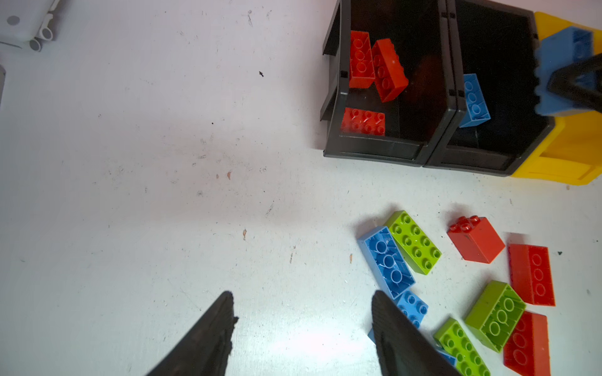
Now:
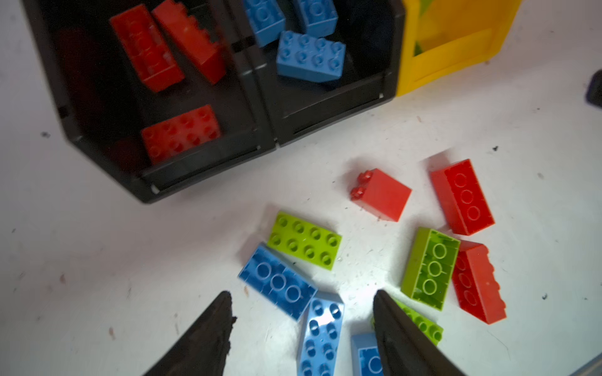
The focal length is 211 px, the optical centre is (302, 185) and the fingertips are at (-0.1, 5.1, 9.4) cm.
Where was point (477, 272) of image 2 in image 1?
[536, 335]
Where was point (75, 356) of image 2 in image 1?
[212, 236]
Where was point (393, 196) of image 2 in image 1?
[491, 244]
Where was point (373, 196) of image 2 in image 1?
[478, 236]
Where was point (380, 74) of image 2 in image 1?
[511, 155]
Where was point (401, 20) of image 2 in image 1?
[549, 129]
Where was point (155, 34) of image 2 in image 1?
[371, 54]
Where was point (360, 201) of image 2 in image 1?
[464, 235]
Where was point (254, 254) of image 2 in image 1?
[380, 230]
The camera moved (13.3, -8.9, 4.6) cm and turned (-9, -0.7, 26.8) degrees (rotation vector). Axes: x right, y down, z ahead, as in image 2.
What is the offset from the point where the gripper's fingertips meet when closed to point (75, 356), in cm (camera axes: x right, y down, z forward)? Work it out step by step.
Match in image 1: (212, 236)
Lens distortion: small
Without the rotation = (212, 236) rotated by (9, 0.7, -26.8) degrees = (242, 236)
Disparity in x = 242 - 75 = 167 px
Pixels from centre = 242 - 302 = -60 px
Depth = (focal length · move right - pixels from centre · move ahead) / disparity = (211 · 13.3 - (-60) · 4.6) / 167 = (2806.3 - (-276)) / 167 = 3082.3 / 167 = 18.5 cm
Right of the camera ≈ -19.9 cm
Down from the camera ≈ 14.0 cm
From the fingertips = (right, down, depth) - fingertips = (-19.9, 14.0, 18.5) - (-0.1, 5.1, 9.4) = (-19.8, 8.9, 9.1) cm
Between the fingers? no
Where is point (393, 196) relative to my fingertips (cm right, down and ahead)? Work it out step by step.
Match in image 1: (491, 244)
Lens distortion: small
Without the rotation = (491, 244) rotated by (9, 0.7, -26.8) degrees = (495, 119)
Disparity in x = 495 - 393 = 102 px
Pixels from centre = 495 - 302 = 193 px
Depth = (focal length · move right - pixels from centre · move ahead) / disparity = (211 · 13.3 - 193 · 4.6) / 102 = (2806.3 - 887.8) / 102 = 1918.5 / 102 = 18.8 cm
Right of the camera = (x - centre x) · depth / focal length = (393 - 302) · 18.8 / 211 = 8.1 cm
Down from the camera = (y - centre y) · depth / focal length = (196 - 185) · 18.8 / 211 = 1.0 cm
From the fingertips = (right, down, depth) - fingertips = (8.1, 1.0, 18.8) - (-0.1, 5.1, 9.4) = (8.2, -4.1, 9.4) cm
Between the fingers? no
